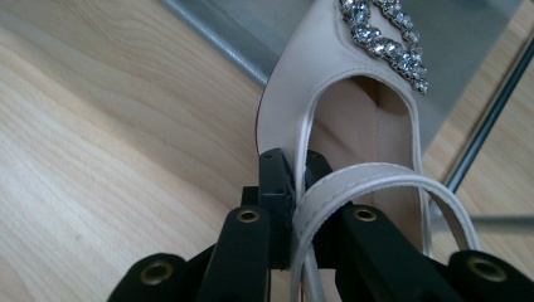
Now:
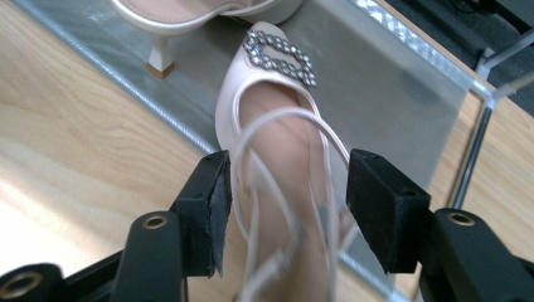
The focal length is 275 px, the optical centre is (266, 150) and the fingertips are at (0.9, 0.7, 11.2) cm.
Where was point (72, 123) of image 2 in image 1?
[84, 12]
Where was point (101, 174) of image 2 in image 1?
[113, 62]
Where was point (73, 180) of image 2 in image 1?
[86, 65]
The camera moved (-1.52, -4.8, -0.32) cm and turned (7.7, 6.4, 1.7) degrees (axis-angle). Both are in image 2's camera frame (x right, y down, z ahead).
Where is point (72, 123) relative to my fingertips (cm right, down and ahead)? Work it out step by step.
Match in image 1: (84, 12)
Lens distortion: small
With the camera's turn undone = (84, 12) rotated by (-7.7, -6.4, -1.7) degrees = (45, 52)
Parallax in y = 52 - 123 = -71 px
Pixels from centre = 52 - 150 = -98 px
Depth = (focal length * move down - pixels from centre * move ahead) / parallax = (275 * (-4.8) - (-98) * (-0.32)) / (-71) = (-1320 - 31.36) / (-71) = -1351.36 / (-71) = 19.0 cm
Right of the camera ≈ -13.6 cm
Down from the camera ≈ -1.9 cm
Offset = (right, down, depth) - fingertips = (-13.6, -1.9, 19.0) - (0.9, 0.7, 11.2) = (-14.5, -2.6, 7.8) cm
Between the fingers? no
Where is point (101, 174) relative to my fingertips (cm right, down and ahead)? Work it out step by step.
Match in image 1: (113, 62)
Lens distortion: small
With the camera's turn undone = (113, 62) rotated by (-7.7, -6.4, -1.7) degrees = (74, 102)
Parallax in y = 102 - 174 = -72 px
Pixels from centre = 102 - 150 = -48 px
Depth = (focal length * move down - pixels from centre * move ahead) / parallax = (275 * (-4.8) - (-48) * (-0.32)) / (-72) = (-1320 - 15.36) / (-72) = -1335.36 / (-72) = 18.5 cm
Right of the camera = (x - centre x) * depth / focal length = (101 - 266) * 18.5 / 275 = -11.1 cm
Down from the camera = (y - centre y) * depth / focal length = (174 - 150) * 18.5 / 275 = 1.6 cm
Offset = (right, down, depth) - fingertips = (-11.1, 1.6, 18.5) - (0.9, 0.7, 11.2) = (-12.0, 0.9, 7.3) cm
Between the fingers? no
